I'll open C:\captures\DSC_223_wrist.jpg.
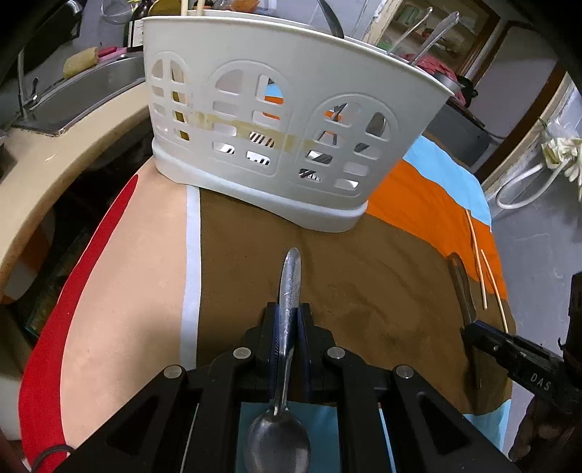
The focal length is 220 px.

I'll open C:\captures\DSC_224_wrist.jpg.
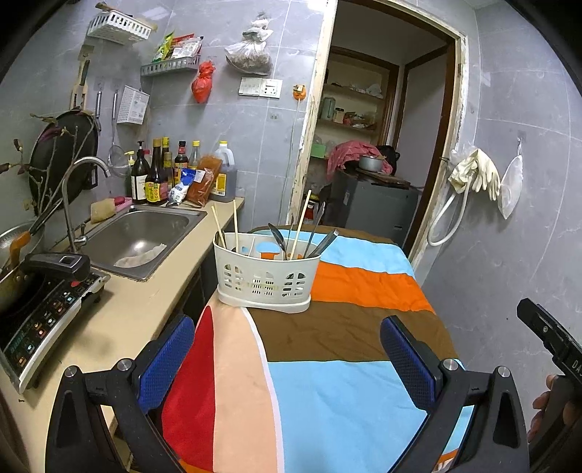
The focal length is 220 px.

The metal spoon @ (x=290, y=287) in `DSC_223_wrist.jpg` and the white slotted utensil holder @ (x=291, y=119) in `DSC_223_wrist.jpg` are 88 millimetres apart.
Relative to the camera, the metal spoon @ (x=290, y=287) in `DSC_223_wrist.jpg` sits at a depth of 125 millimetres.
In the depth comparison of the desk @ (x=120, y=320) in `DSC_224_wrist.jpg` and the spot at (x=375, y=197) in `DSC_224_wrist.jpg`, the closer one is the desk @ (x=120, y=320) in `DSC_224_wrist.jpg`.
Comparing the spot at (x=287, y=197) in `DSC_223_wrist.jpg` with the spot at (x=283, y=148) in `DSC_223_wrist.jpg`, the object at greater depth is the spot at (x=287, y=197) in `DSC_223_wrist.jpg`.
